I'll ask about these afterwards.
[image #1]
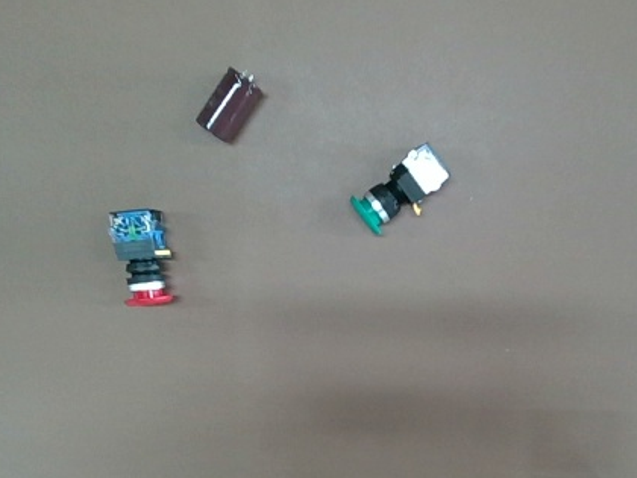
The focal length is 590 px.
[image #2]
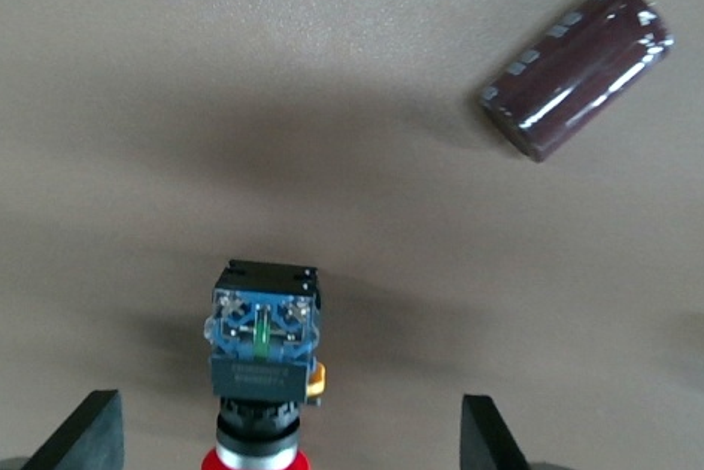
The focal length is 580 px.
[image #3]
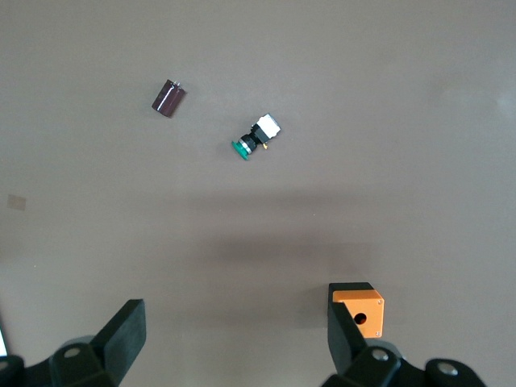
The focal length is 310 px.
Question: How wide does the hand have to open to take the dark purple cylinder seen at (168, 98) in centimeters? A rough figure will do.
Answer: 3

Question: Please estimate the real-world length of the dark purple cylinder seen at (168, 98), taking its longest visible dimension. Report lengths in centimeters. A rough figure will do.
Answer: 5

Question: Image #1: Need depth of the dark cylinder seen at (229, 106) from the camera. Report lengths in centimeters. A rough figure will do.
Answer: 46

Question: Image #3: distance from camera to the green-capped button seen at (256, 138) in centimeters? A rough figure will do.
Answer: 50

